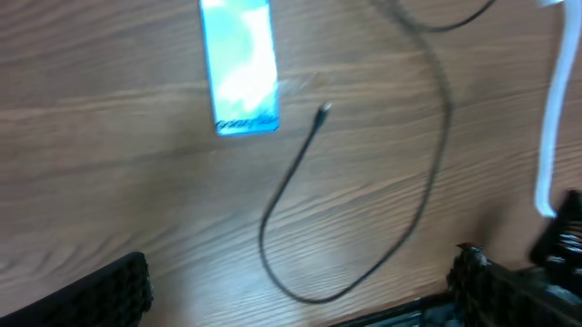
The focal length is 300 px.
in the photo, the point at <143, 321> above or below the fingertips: Below
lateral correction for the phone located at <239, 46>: Left
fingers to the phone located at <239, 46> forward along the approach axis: 11 inches
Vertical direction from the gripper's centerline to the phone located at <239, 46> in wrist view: Up
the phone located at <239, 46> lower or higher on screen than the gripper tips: Higher
